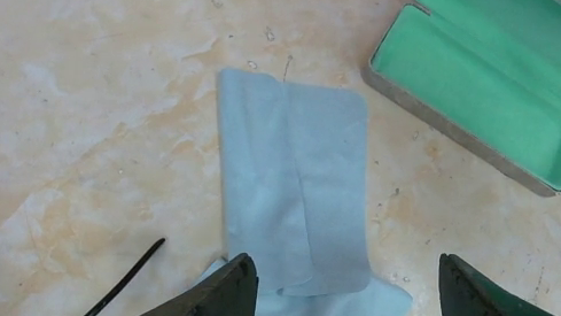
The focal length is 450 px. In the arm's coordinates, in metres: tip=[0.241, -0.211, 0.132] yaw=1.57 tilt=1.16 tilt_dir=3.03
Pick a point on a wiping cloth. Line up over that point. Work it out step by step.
Wiping cloth: at (291, 138)
Going straight down, the gripper lands at: (303, 294)
Error right in the image ≈ -0.009 m
Error up in the image ≈ 0.096 m
Image right, in the arm's axes = (cos(yaw), sin(yaw)) = (cos(1.57), sin(1.57)) = (0.001, 1.000)
Image up, in the arm's axes = (-sin(yaw), cos(yaw)) = (-1.000, 0.001)
Move = error right · image right + error up · image up = -0.009 · (0.001, 1.000) + 0.096 · (-1.000, 0.001) = (-0.096, -0.009) m
Target = tip + move = (0.241, -0.211) + (-0.096, -0.009) = (0.145, -0.220) m
Length of the move = √((-0.096)² + (-0.009)²) = 0.096 m
Already lined up (within 0.02 m)? 0.096 ≥ 0.02, so no
